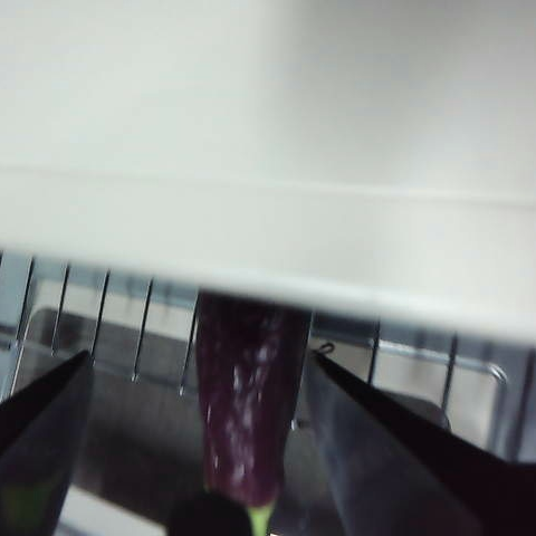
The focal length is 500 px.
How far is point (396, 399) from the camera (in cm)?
23.2
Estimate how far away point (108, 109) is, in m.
0.064
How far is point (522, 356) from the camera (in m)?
0.209
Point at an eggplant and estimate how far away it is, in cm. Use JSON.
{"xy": [250, 340], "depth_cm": 15.0}
